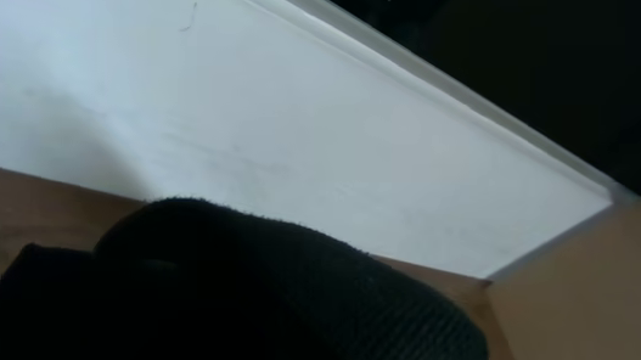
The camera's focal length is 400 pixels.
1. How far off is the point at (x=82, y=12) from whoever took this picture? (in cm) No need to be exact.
37 cm
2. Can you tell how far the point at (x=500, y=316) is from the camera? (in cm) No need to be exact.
98 cm
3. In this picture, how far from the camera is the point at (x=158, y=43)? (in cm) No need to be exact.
41 cm
